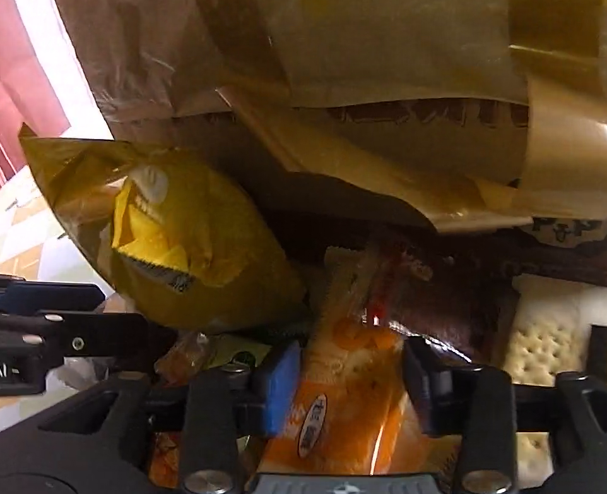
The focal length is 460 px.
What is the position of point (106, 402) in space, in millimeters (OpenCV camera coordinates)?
(-38, 30, 82)

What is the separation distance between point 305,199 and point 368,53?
0.274 feet

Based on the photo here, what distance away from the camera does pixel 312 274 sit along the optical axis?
0.777ft

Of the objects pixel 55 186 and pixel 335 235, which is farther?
pixel 335 235

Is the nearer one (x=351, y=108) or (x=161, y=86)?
(x=351, y=108)

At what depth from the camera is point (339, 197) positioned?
204 mm

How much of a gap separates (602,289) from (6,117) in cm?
64.9

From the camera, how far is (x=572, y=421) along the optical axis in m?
0.067

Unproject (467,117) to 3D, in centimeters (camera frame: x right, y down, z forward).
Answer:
(5.4, -4.3, 14.5)

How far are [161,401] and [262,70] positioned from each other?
127 millimetres

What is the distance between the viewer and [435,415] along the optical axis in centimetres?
9.5

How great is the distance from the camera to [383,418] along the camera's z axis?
0.492 feet

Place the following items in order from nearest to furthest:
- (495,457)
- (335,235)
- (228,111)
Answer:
(495,457) → (228,111) → (335,235)

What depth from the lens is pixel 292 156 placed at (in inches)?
4.73

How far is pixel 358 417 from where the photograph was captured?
15.1cm

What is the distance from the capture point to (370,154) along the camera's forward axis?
126 mm

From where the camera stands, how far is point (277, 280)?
0.625 feet

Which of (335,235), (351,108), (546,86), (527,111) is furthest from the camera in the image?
(335,235)

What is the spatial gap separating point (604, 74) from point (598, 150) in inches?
1.50

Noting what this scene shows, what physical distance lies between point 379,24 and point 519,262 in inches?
4.43

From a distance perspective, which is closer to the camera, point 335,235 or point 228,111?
point 228,111

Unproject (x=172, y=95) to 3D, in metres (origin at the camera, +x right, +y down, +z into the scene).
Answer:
(-0.060, -0.068, 0.201)

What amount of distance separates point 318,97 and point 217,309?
88 mm
